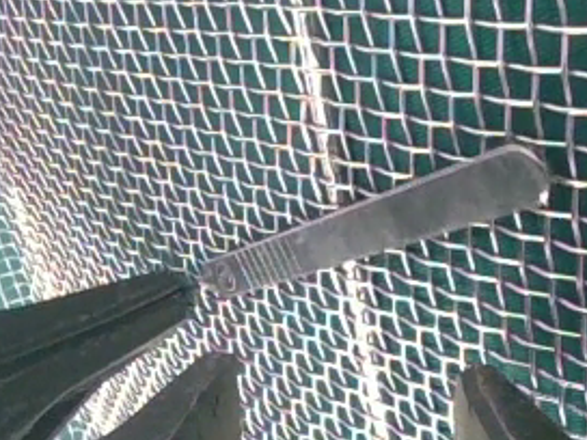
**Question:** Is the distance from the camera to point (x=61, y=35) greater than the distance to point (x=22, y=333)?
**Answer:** yes

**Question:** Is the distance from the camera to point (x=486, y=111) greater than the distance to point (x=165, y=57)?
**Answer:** no

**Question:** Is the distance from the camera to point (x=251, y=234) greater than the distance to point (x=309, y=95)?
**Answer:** yes

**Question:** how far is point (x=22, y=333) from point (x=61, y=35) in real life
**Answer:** 74 mm

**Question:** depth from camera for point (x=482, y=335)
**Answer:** 153 mm

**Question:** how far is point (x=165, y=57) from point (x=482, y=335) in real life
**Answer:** 87 mm

